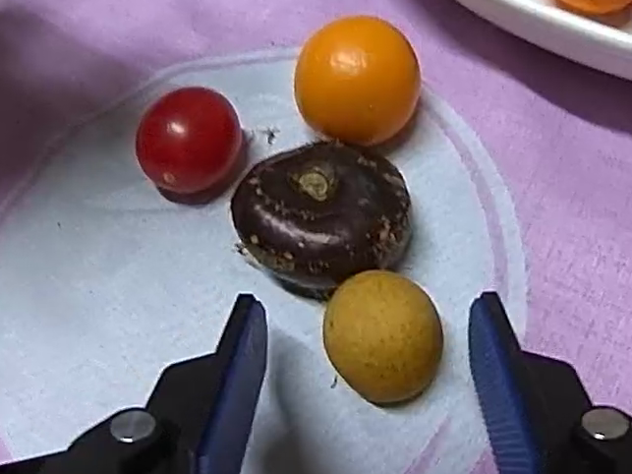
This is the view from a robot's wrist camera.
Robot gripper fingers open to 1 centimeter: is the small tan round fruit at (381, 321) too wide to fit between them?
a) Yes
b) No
a) Yes
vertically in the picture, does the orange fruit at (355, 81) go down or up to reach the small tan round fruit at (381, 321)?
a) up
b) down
b) down
